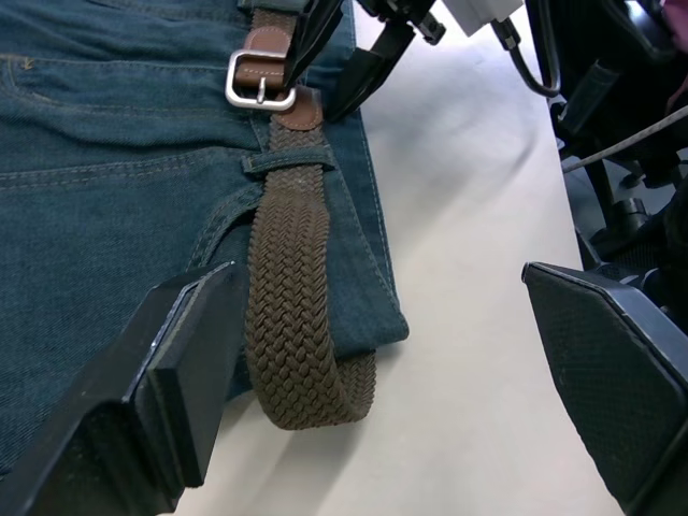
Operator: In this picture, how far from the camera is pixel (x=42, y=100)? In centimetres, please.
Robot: 22.6 cm
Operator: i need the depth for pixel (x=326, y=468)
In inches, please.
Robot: 7.5 in
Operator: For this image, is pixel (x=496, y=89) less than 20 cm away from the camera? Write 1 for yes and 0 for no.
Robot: 0
